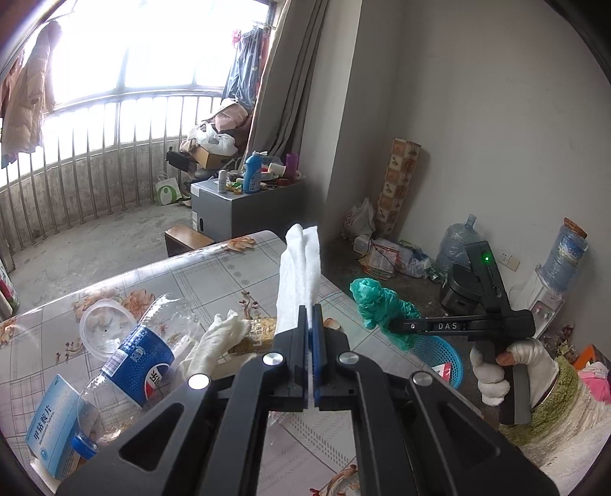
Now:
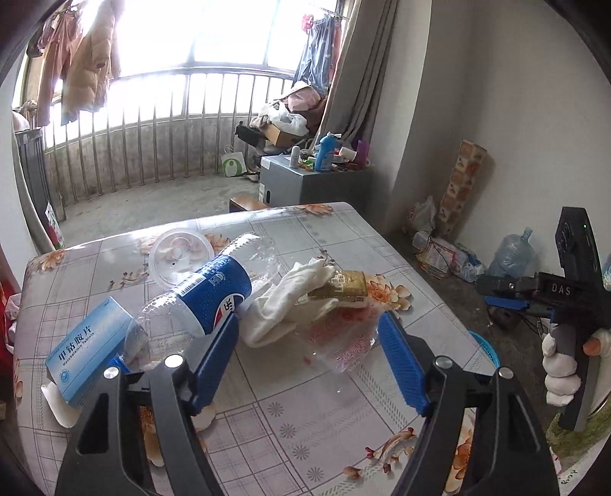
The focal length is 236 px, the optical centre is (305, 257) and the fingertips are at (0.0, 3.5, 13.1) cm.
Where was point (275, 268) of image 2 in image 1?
[195, 325]
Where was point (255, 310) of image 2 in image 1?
[180, 376]
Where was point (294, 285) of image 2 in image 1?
[211, 347]
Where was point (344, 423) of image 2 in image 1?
[284, 470]
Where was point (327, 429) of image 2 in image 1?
[268, 477]
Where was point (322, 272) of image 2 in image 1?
[238, 328]
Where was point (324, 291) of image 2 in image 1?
[243, 347]
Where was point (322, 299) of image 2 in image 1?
[242, 355]
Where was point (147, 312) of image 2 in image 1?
[91, 388]
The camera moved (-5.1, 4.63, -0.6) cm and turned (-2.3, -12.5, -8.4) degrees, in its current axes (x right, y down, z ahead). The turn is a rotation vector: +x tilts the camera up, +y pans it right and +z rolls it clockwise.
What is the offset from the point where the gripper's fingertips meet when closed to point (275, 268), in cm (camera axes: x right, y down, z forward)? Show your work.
Match in image 1: (195, 325)
Lens distortion: too large to triangulate
Depth ≈ 30.6 cm
Right of the camera = (x − centre x) × depth / focal length = (275 − 305) × 30.6 / 236 = -3.9 cm
Down from the camera = (y − centre y) × depth / focal length = (268 − 257) × 30.6 / 236 = 1.4 cm
Offset = (right, down, depth) − fingertips = (-3.9, 1.4, 30.6) − (0.0, 3.5, 13.1) = (-3.9, -2.1, 17.5) cm
Between the fingers? no
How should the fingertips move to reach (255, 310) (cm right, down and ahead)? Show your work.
Match in image 1: (180, 376)
Lens distortion: too large to triangulate
Depth ≈ 24.1 cm
Right of the camera ≈ -5.3 cm
Down from the camera ≈ 5.6 cm
Offset = (right, down, depth) − fingertips = (-5.3, 5.6, 24.1) − (0.0, 3.5, 13.1) = (-5.3, 2.1, 11.0) cm
Between the fingers? no
